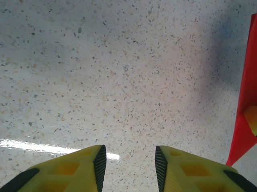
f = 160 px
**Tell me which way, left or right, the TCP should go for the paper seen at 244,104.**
Looks like right.

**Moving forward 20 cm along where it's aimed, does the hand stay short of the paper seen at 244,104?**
nope

